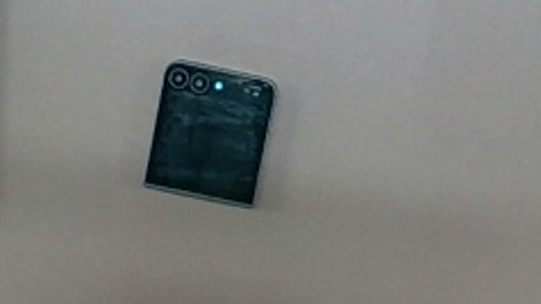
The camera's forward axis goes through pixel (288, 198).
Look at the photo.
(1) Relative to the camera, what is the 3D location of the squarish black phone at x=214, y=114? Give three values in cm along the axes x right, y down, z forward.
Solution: (-4.7, -5.3, 56.2)
